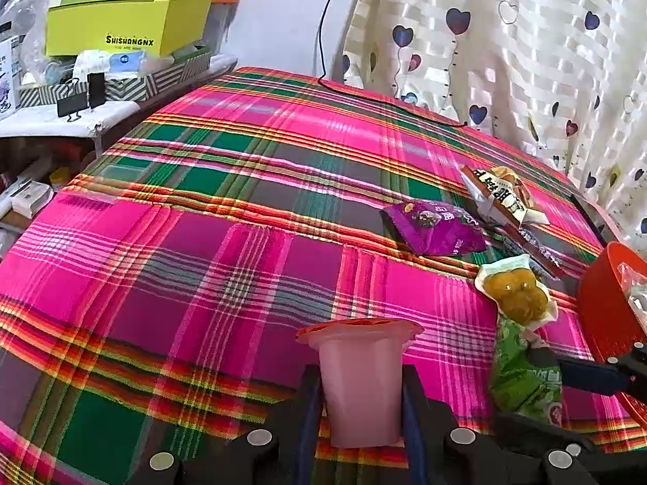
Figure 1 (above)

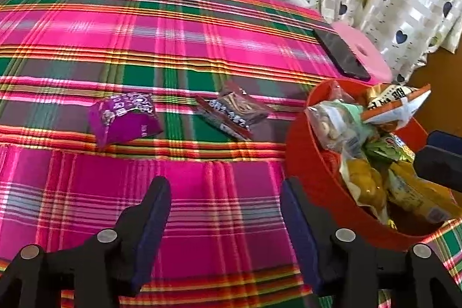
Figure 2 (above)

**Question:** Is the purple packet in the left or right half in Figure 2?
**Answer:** left

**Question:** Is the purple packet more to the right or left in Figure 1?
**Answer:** right

